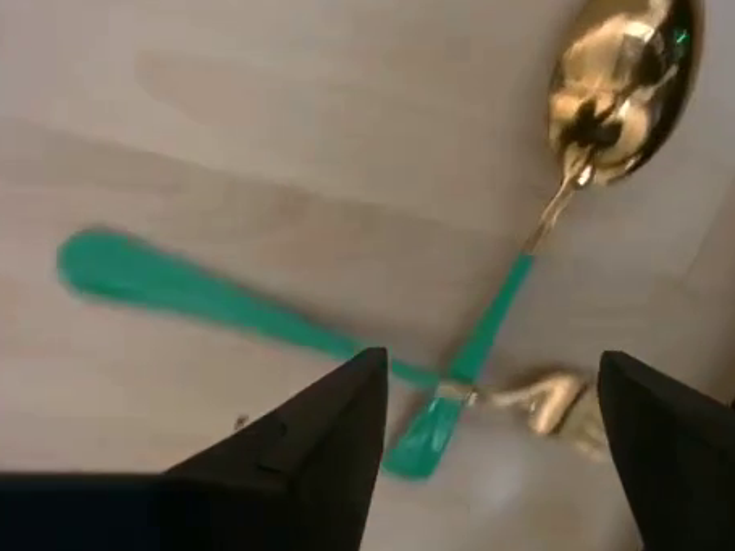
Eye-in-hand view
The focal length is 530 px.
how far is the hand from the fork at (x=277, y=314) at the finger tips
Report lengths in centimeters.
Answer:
7.8
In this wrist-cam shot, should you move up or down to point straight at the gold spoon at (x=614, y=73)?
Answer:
up
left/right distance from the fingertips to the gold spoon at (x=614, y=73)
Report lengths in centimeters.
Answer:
2.9 to the right
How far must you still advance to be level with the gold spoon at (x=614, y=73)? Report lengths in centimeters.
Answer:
3.7
